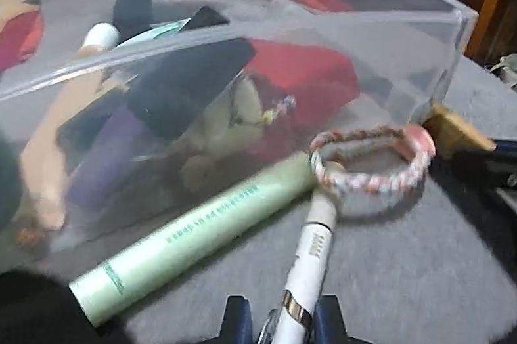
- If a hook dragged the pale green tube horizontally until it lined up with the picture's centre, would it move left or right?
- Right.
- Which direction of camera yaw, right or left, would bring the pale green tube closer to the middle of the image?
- Left.
